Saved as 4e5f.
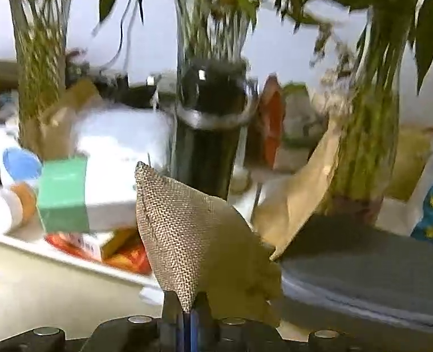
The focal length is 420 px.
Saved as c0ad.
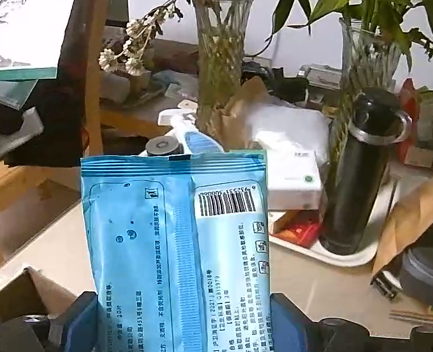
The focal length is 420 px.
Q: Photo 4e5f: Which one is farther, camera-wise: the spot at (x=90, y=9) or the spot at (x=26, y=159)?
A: That's the spot at (x=90, y=9).
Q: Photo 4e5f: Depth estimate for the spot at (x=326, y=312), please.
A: 379 mm from the camera.
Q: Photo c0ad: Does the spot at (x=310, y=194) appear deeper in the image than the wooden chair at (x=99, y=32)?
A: no
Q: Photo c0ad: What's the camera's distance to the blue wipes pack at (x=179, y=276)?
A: Roughly 130 mm.
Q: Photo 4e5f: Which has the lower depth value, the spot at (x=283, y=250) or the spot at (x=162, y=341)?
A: The spot at (x=162, y=341) is closest.
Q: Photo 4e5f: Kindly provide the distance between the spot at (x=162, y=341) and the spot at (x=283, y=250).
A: Somewhere around 322 mm.
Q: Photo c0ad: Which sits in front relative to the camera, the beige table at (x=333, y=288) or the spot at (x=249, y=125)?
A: The beige table at (x=333, y=288), by the look of it.
